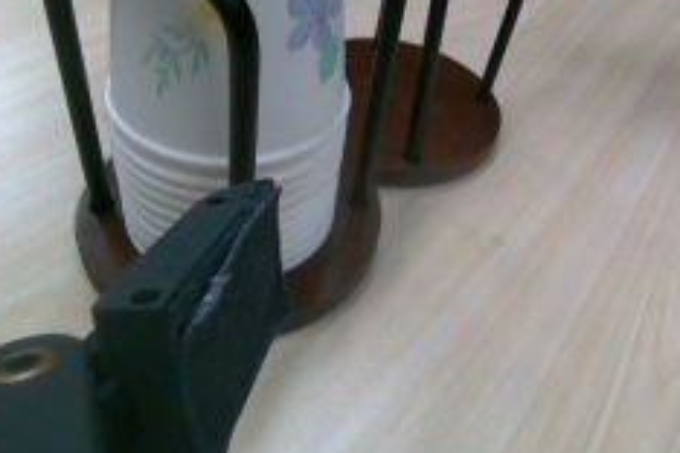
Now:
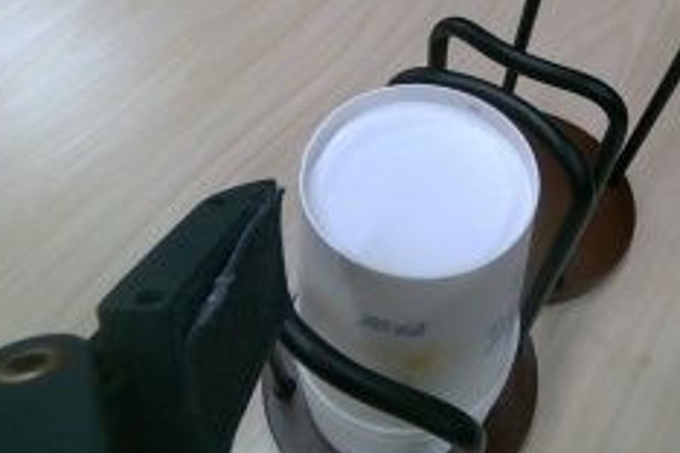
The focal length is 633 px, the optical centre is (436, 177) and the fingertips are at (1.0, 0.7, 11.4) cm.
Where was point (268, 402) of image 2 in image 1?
[81, 221]
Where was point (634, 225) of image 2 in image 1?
[499, 137]
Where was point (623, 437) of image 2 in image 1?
[466, 297]
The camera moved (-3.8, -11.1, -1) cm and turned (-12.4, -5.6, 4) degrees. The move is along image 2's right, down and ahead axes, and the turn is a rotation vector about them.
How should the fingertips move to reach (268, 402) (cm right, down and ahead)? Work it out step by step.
Match in image 1: (81, 221)
Lens distortion: small
With the camera's turn undone = (81, 221) rotated by (12.4, 5.6, -4) degrees = (156, 106)
Parallax in y = 106 − 402 = -296 px
Pixels from centre = 106 − 177 = -71 px
Depth = (focal length × move down − pixels from centre × move ahead) ÷ parallax = (633 × (-11.1) − (-71) × (-1)) ÷ (-296) = (-7026.3 − 71) ÷ (-296) = -7097.3 ÷ (-296) = 24.0 cm
Right of the camera = (x − centre x) × depth ÷ focal length = (268 − 436) × 24.0 ÷ 633 = -6.4 cm
Down from the camera = (y − centre y) × depth ÷ focal length = (402 − 177) × 24.0 ÷ 633 = 8.5 cm
Offset = (right, down, depth) − fingertips = (-6.4, 8.5, 24.0) − (1.0, 0.7, 11.4) = (-7.4, 7.8, 12.6) cm
Is that point where the fingertips would close? no
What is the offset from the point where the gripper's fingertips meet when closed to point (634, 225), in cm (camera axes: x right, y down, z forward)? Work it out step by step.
Match in image 1: (499, 137)
Lens distortion: small
With the camera's turn undone = (499, 137) rotated by (12.4, 5.6, -4) degrees = (558, -13)
Parallax in y = -13 − 225 = -238 px
Pixels from centre = -13 − 177 = -190 px
Depth = (focal length × move down − pixels from centre × move ahead) ÷ parallax = (633 × (-11.1) − (-190) × (-1)) ÷ (-238) = (-7026.3 − 190) ÷ (-238) = -7216.3 ÷ (-238) = 30.3 cm
Right of the camera = (x − centre x) × depth ÷ focal length = (634 − 436) × 30.3 ÷ 633 = 9.5 cm
Down from the camera = (y − centre y) × depth ÷ focal length = (225 − 177) × 30.3 ÷ 633 = 2.3 cm
Offset = (right, down, depth) − fingertips = (9.5, 2.3, 30.3) − (1.0, 0.7, 11.4) = (8.5, 1.6, 18.9) cm
Is that point where the fingertips would close? no
